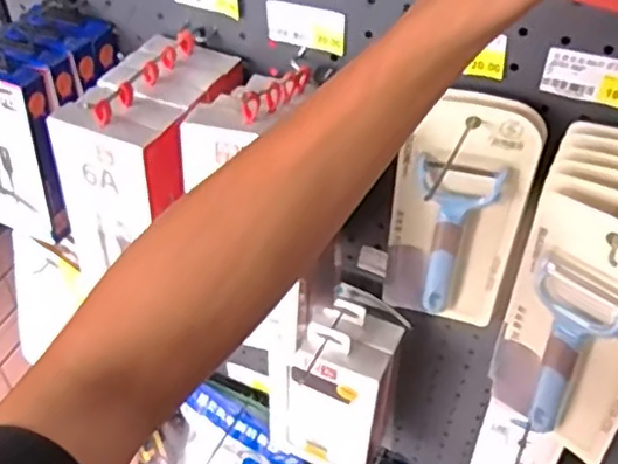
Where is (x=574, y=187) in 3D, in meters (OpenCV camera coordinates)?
(0.151, -0.025, 0.427)

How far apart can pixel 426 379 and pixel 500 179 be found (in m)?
0.312

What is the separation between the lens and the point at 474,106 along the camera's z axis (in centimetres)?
47.5

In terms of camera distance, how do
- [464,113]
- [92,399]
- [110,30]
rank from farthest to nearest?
[110,30], [464,113], [92,399]

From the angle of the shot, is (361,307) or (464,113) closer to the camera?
(464,113)

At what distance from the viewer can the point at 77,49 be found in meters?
0.567

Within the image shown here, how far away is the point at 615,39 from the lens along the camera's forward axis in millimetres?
443

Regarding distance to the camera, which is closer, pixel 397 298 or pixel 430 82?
pixel 430 82

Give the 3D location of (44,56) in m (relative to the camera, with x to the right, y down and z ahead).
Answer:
(-0.206, -0.136, 0.558)

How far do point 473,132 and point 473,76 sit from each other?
0.124ft

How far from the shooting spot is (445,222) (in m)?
0.527

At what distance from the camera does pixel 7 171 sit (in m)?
0.594

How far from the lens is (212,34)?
56.3cm

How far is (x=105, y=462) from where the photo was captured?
29.2 centimetres

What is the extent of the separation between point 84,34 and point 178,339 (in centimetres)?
37.0

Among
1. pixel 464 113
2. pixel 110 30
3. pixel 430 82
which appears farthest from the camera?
pixel 110 30

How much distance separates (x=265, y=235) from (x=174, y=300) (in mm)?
47

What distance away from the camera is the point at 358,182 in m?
0.324

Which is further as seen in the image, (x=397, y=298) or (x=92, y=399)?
(x=397, y=298)

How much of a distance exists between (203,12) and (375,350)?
0.316 m

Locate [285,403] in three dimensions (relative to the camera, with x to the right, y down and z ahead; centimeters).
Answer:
(-2.5, 17.3, 72.1)

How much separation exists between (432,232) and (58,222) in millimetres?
317

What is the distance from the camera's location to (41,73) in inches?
21.32
